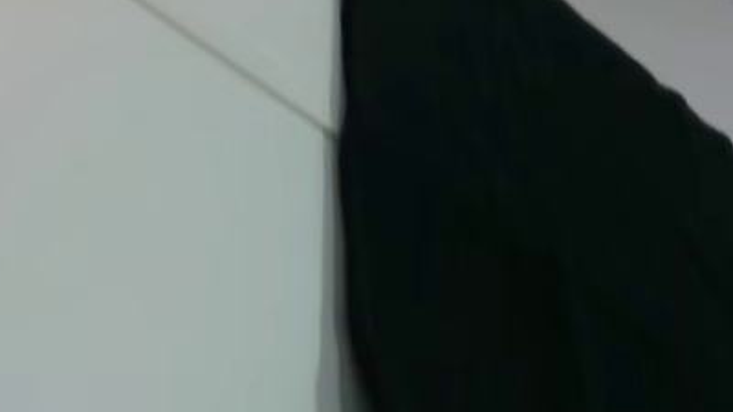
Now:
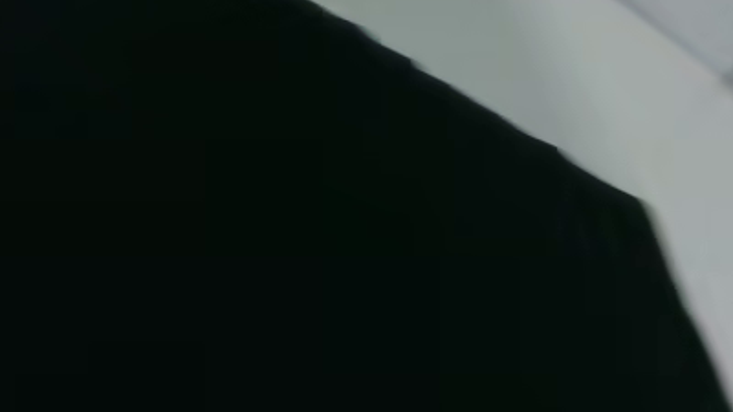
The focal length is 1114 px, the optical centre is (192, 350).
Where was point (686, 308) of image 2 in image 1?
out of view
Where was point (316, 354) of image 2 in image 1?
[650, 355]
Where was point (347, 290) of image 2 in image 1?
[672, 307]
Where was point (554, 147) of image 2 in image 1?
out of view
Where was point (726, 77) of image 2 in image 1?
out of view
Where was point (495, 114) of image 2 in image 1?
out of view
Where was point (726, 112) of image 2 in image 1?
out of view
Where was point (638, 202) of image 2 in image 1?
out of view
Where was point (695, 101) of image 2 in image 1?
out of view
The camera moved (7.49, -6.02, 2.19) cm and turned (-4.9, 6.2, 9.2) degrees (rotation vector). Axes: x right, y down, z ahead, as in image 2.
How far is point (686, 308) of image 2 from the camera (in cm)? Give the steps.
In image 1: out of view, so can't triangulate
Depth ≈ 68.3 cm
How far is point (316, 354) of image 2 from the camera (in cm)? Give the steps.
In image 1: (650, 355)
Lens distortion: small
With the camera's turn undone = (650, 355) rotated by (4.9, -6.2, -9.2) degrees = (505, 200)
Parallax in x = 505 - 316 = 189 px
Pixels from centre = 505 - 192 = 313 px
Depth = (focal length · move right - pixels from centre · move ahead) / parallax = (1114 · 7.49 - 313 · 2.19) / 189 = (8343.86 - 685.47) / 189 = 7658.39 / 189 = 40.5 cm
